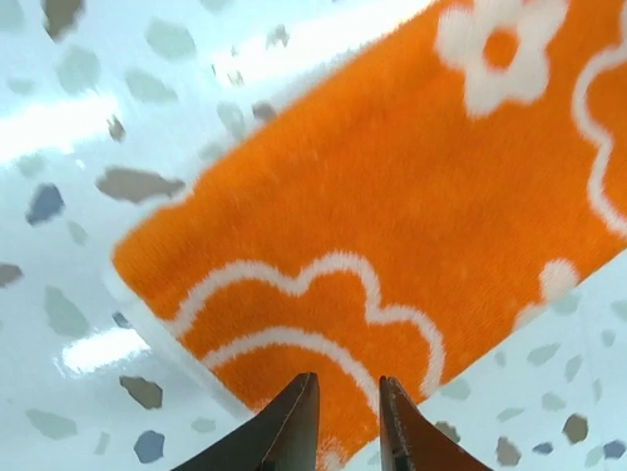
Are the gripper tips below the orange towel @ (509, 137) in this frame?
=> yes
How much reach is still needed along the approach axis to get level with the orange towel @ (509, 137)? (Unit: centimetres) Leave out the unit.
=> 9.1
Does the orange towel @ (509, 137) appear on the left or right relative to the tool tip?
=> right
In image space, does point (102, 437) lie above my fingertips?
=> no
